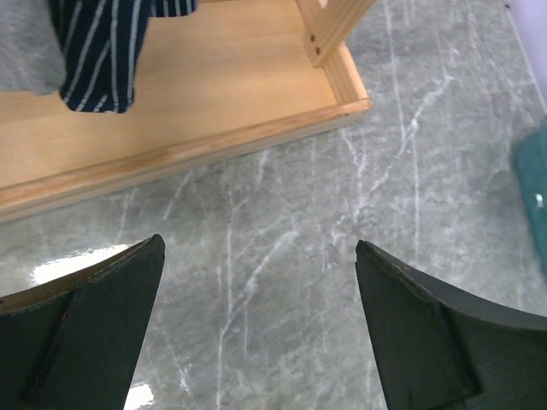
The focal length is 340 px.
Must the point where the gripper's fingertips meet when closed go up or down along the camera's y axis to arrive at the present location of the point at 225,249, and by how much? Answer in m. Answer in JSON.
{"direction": "down", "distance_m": 0.035}

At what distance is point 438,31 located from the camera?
627 millimetres

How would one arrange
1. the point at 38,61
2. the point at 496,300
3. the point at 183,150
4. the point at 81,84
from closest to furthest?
the point at 38,61 → the point at 81,84 → the point at 183,150 → the point at 496,300

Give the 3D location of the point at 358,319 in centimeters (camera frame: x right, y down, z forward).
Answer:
(11.7, 15.2, 45.2)

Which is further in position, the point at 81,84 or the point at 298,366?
the point at 298,366

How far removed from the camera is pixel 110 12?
0.114 m

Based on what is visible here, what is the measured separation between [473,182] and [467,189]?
0.87 inches

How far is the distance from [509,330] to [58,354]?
9.3 centimetres

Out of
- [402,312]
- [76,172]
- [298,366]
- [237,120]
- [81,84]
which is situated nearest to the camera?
[402,312]

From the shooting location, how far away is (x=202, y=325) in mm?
384

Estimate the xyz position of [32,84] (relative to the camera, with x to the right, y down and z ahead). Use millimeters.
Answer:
(-62, -31, 85)

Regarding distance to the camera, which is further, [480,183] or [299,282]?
[480,183]

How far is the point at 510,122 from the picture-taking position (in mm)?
648

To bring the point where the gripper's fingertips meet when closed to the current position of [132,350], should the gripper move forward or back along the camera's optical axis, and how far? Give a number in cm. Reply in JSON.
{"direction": "back", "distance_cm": 3.0}

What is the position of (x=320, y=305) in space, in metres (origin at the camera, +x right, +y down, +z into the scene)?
(0.064, 0.129, 0.438)

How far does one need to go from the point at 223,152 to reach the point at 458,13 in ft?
1.961

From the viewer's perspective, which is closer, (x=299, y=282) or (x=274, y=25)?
(x=299, y=282)

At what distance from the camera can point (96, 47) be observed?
12.7 centimetres

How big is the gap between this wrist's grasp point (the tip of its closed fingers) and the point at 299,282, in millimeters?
299

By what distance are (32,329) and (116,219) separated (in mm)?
332

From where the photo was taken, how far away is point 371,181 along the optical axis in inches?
19.86

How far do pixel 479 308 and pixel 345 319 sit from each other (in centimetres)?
39.3

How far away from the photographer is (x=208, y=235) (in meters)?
0.407

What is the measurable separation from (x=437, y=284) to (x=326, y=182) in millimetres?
388

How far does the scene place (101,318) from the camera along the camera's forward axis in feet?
0.316

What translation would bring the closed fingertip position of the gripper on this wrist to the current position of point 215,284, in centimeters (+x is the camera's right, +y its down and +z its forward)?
(-6.1, 7.5, 24.9)

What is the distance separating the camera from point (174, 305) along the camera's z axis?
14.90 inches
